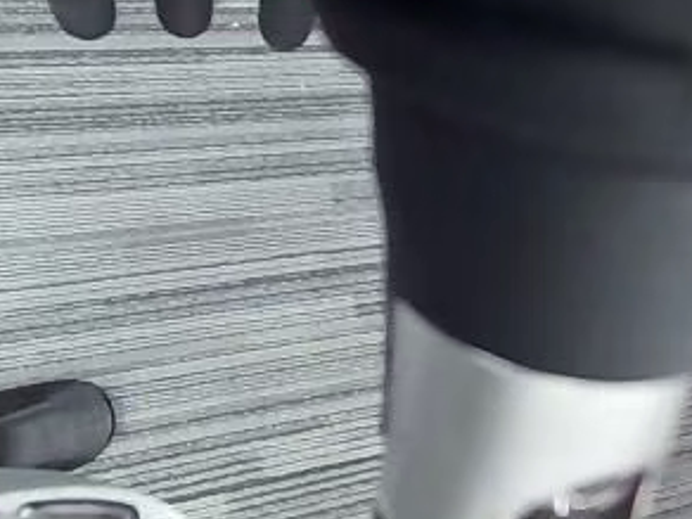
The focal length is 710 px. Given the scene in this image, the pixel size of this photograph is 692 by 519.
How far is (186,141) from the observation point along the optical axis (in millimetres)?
613

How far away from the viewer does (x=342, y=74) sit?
67.3cm

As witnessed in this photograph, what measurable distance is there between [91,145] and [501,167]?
1.924 ft

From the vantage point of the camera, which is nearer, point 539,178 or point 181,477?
point 539,178

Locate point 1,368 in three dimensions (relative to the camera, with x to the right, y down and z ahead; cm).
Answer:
(-26.9, 8.4, 55.2)

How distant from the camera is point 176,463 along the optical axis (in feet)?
1.969

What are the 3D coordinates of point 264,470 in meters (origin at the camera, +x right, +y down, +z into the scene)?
(-0.071, 0.174, 0.627)

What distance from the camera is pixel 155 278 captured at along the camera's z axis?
59.9 centimetres

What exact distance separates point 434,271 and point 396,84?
0.051 ft

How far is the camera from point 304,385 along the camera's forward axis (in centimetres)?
64.3

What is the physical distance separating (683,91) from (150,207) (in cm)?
59.4

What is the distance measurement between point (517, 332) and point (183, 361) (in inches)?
22.75

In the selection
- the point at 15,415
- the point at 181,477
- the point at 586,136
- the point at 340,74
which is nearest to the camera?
the point at 586,136

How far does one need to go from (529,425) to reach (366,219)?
619mm

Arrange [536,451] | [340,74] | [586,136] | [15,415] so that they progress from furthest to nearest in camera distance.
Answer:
[340,74] → [15,415] → [536,451] → [586,136]

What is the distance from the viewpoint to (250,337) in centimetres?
62.7

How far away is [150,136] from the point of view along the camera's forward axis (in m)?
0.601

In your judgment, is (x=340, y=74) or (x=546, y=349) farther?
(x=340, y=74)

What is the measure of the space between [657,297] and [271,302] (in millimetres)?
591

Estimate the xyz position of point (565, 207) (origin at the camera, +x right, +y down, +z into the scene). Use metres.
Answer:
(0.014, -0.004, 0.048)

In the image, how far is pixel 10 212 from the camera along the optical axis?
1.824ft

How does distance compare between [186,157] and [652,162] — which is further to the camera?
[186,157]

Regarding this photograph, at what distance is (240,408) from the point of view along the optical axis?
0.621 m
